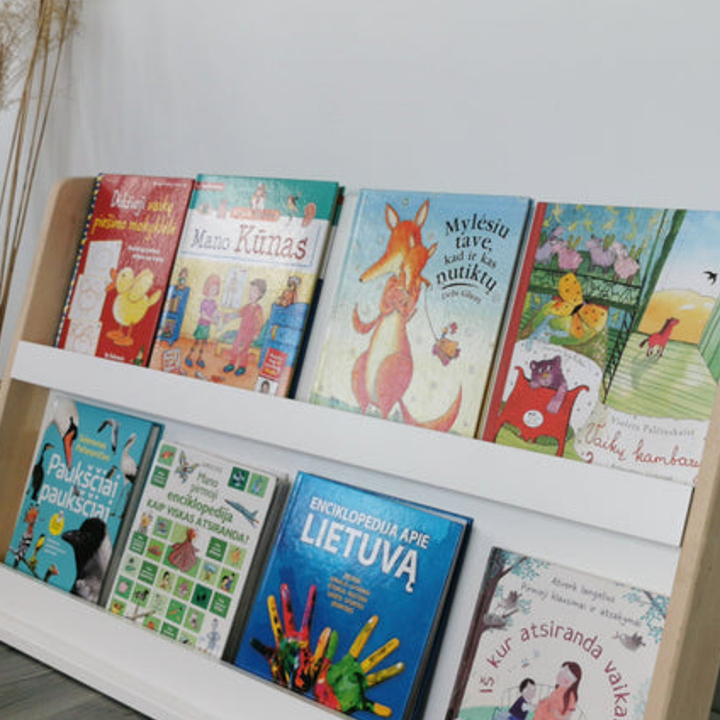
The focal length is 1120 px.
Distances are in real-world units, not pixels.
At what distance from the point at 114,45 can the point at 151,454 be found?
33.8 inches

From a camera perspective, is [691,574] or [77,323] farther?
[77,323]

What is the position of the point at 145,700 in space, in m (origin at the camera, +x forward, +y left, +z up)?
(1.54, 0.30, -0.47)

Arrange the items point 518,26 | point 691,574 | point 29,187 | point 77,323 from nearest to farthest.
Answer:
1. point 691,574
2. point 518,26
3. point 77,323
4. point 29,187

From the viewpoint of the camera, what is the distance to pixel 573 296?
136 centimetres

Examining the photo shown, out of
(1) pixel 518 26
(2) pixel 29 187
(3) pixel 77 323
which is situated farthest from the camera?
(2) pixel 29 187

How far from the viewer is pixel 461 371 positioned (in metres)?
1.43

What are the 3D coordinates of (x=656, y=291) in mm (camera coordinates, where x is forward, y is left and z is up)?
(1298, -344, 80)

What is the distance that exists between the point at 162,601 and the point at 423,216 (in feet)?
2.20

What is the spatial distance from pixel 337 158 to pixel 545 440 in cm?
68

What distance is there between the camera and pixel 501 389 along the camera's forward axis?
4.59 ft

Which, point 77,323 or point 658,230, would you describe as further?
point 77,323

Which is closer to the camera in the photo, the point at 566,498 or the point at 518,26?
the point at 566,498

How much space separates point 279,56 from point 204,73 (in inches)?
7.2

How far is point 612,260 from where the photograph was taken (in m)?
1.33

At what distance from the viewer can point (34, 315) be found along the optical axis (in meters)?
1.89

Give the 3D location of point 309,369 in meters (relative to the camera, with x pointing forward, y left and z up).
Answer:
(1.61, 0.07, -0.01)

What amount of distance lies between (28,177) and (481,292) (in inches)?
45.1

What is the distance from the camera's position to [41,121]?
231cm

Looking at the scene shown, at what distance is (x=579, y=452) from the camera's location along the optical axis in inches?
51.8

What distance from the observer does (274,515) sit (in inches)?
62.2

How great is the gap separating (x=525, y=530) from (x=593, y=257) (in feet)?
1.12

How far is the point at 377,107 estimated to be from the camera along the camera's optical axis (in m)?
1.76
